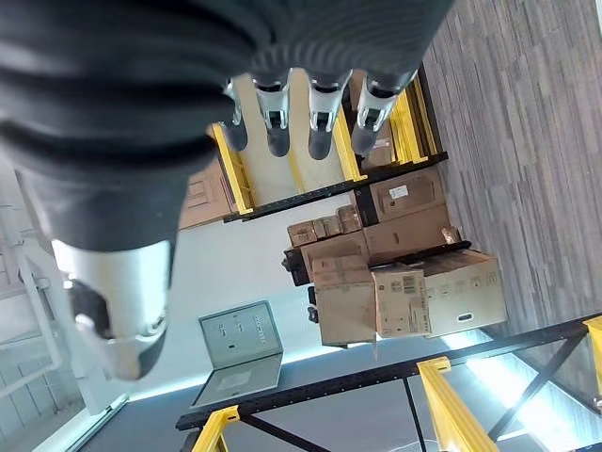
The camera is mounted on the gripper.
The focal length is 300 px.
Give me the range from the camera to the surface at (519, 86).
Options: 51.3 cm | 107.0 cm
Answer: 107.0 cm
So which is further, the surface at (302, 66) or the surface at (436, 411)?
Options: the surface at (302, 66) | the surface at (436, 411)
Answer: the surface at (436, 411)
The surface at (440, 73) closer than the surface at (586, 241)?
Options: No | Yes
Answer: No
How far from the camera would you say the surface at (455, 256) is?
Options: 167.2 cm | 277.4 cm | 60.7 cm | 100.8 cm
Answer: 167.2 cm
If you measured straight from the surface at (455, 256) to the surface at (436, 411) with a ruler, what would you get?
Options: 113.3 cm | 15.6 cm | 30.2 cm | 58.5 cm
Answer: 113.3 cm
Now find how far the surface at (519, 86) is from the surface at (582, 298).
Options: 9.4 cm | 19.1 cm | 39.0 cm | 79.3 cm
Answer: 79.3 cm
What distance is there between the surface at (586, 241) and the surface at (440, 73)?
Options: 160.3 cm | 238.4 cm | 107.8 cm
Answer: 107.8 cm
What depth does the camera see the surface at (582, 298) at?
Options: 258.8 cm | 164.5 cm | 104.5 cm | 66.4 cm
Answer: 104.5 cm
